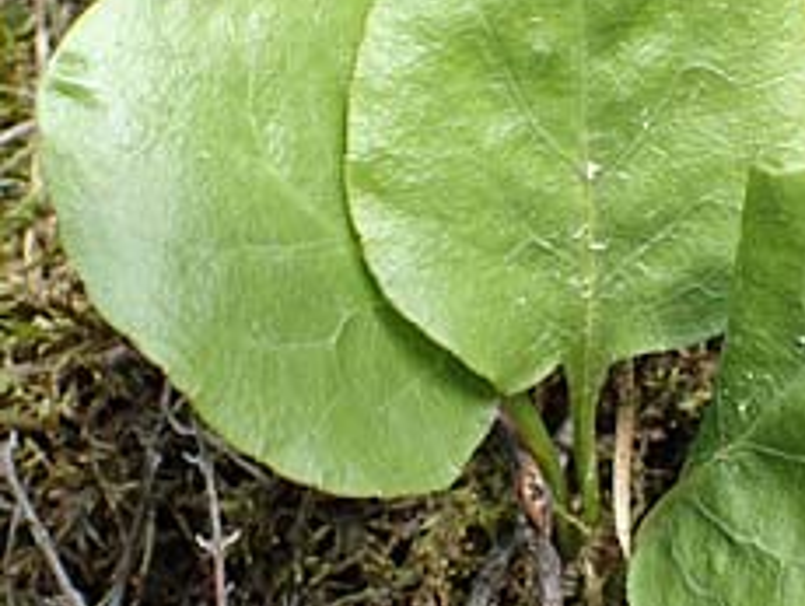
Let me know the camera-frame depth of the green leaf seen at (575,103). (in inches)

7.9

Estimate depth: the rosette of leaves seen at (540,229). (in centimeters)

20.3

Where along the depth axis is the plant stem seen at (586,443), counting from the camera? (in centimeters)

20.9

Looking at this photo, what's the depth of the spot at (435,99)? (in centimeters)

19.8

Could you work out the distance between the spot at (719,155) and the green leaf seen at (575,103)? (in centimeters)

1.1

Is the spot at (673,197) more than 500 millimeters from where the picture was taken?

no

